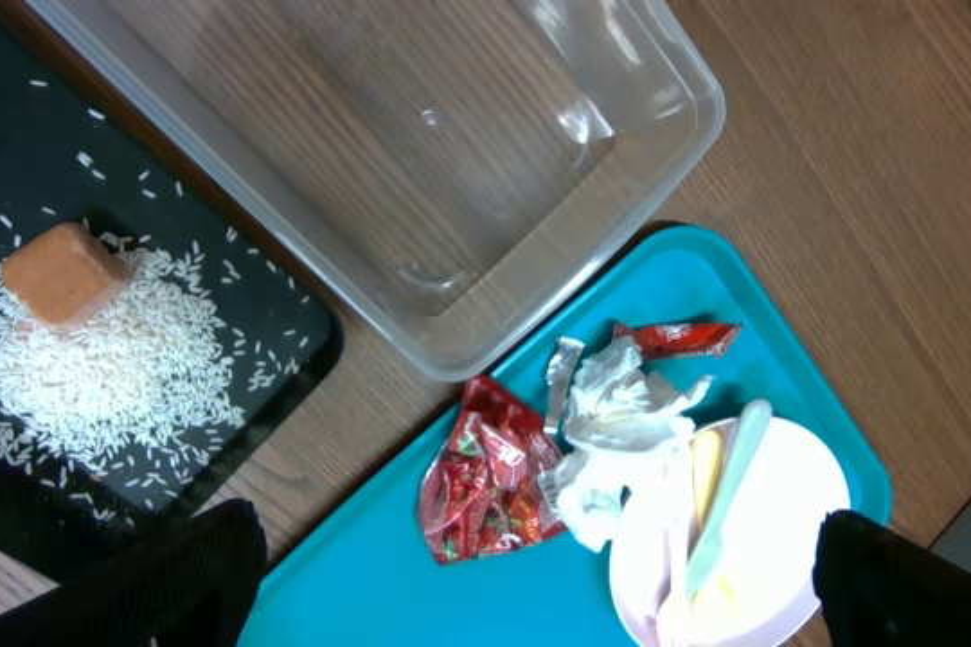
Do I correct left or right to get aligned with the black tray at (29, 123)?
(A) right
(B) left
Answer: (B) left
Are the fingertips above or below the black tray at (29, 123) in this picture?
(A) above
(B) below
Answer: (B) below
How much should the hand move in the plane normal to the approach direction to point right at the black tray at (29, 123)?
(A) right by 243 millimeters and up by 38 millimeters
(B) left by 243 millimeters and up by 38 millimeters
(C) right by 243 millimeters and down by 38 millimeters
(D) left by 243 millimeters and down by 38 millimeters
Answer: (B) left by 243 millimeters and up by 38 millimeters
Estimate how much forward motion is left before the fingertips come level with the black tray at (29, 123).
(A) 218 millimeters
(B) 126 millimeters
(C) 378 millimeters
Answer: (A) 218 millimeters
